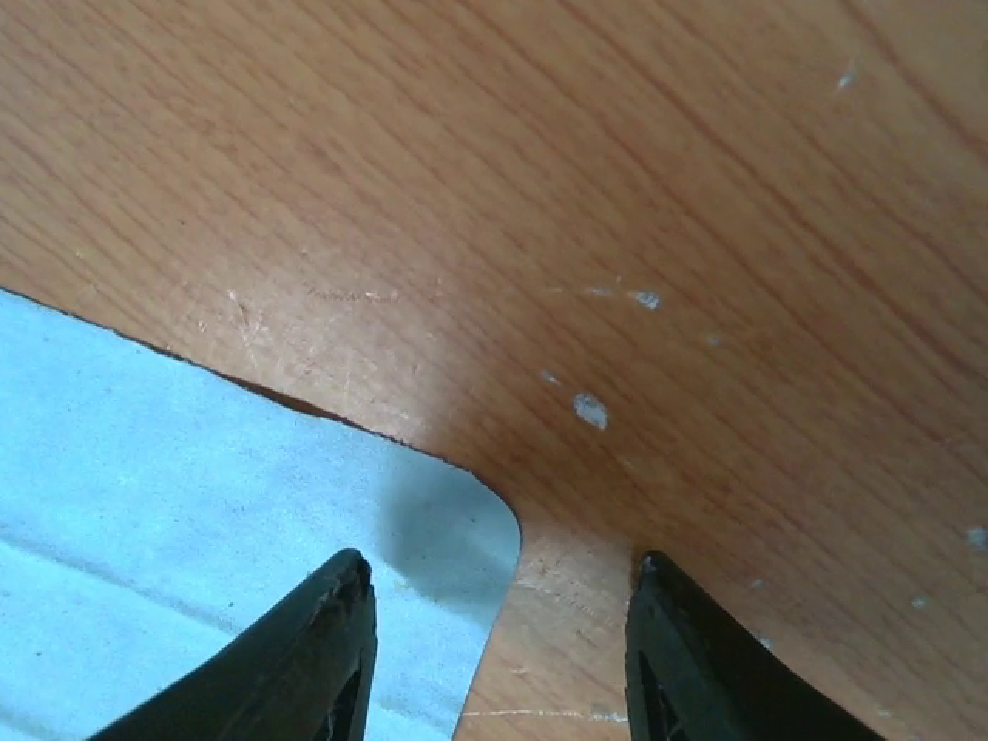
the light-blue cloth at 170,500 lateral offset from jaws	left by 61 millimetres
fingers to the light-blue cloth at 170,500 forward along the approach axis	16 millimetres
